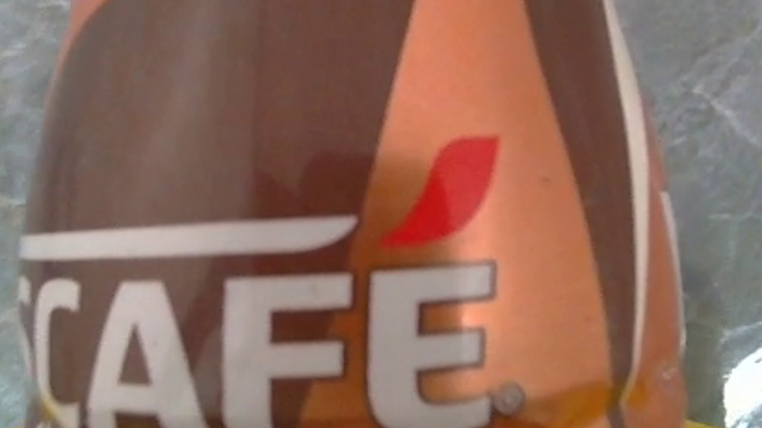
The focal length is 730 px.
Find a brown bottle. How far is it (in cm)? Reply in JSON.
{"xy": [350, 263], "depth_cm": 5.0}
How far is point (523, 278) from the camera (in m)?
0.052
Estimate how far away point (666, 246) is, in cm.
6.1
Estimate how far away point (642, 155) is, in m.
0.060
